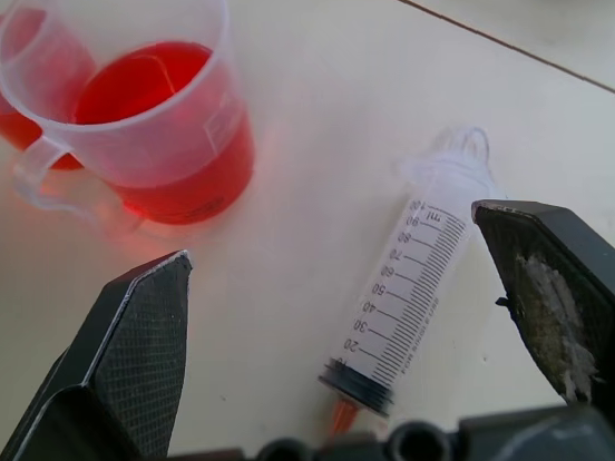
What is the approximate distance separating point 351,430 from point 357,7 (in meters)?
0.26

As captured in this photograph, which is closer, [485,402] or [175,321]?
[175,321]

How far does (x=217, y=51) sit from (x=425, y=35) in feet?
0.57

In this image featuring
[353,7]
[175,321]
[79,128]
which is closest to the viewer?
[175,321]

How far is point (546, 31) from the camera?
28.6 centimetres

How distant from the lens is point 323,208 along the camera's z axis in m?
0.24

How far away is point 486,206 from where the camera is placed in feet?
0.33

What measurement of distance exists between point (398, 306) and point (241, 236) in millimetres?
88

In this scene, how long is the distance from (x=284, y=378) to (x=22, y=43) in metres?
0.18

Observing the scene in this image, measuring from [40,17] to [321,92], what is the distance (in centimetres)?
15.0

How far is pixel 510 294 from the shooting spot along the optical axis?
91 millimetres

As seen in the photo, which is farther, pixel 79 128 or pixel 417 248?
pixel 417 248

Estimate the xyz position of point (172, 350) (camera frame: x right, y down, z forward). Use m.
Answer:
(-0.026, 0.023, 0.084)

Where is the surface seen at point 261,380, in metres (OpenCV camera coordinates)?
(-0.022, 0.071, 0.208)

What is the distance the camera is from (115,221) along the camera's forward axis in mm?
237

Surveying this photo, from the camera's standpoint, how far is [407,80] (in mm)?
269

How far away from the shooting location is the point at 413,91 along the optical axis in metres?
0.27

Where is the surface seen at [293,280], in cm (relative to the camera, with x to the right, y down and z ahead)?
(-0.7, 2.5, 22.6)

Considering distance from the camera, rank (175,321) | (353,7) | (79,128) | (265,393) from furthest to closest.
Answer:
(353,7)
(265,393)
(79,128)
(175,321)

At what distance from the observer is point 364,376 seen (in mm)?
203

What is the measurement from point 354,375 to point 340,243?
67mm

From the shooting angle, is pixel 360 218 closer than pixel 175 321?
No

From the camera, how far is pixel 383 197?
0.24m
